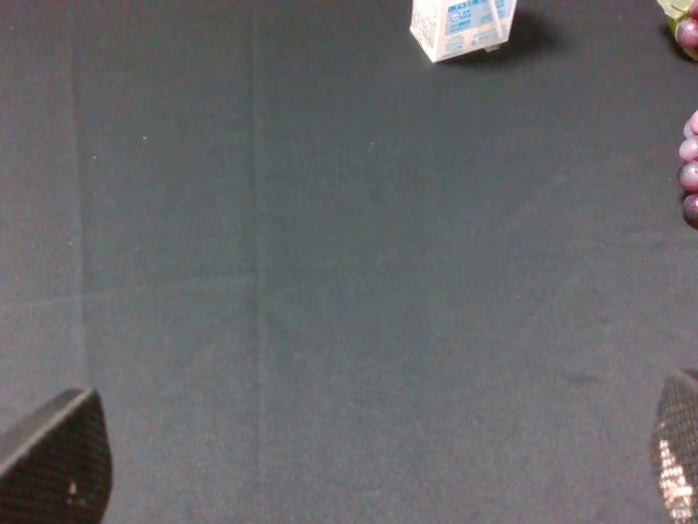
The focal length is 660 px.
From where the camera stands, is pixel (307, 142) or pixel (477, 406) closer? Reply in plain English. Closer: pixel (477, 406)
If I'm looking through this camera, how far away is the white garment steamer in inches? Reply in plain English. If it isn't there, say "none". none
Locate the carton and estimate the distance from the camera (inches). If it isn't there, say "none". (461, 27), 18.7 inches
